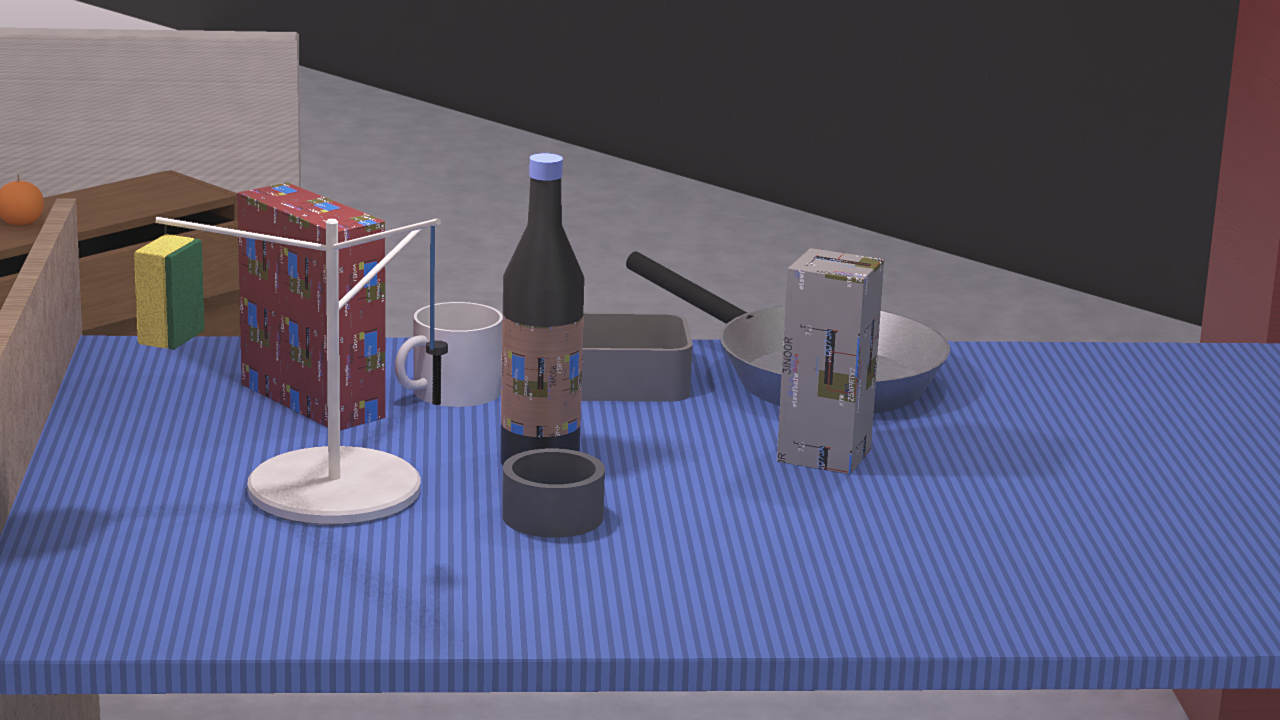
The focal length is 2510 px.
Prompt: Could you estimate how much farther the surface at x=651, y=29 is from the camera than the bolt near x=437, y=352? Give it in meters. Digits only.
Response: 3.52

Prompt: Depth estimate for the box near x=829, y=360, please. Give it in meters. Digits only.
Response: 2.37

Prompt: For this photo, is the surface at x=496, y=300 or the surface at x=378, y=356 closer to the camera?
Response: surface at x=378, y=356

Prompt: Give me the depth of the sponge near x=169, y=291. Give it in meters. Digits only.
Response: 2.17

